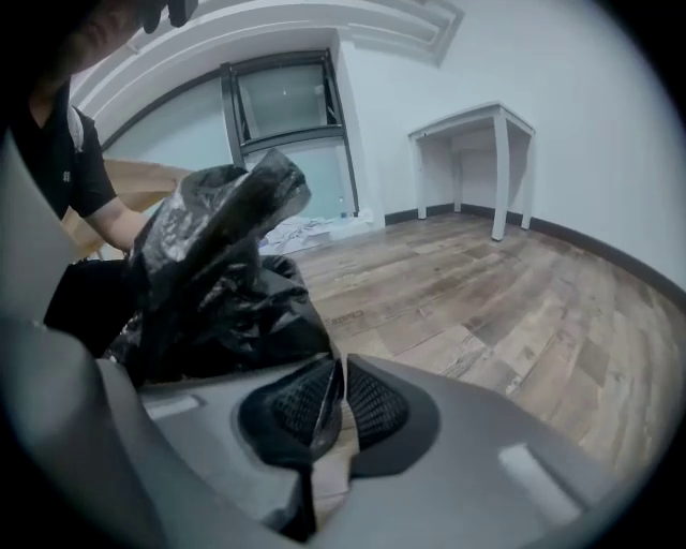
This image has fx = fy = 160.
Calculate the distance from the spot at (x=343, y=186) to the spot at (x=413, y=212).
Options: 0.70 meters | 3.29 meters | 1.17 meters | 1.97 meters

0.70 meters

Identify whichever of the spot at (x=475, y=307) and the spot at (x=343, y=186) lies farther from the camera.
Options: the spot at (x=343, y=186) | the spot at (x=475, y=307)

the spot at (x=343, y=186)

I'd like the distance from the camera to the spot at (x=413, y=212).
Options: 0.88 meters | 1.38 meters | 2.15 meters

1.38 meters

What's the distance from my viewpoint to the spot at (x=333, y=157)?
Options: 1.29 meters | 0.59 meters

1.29 meters

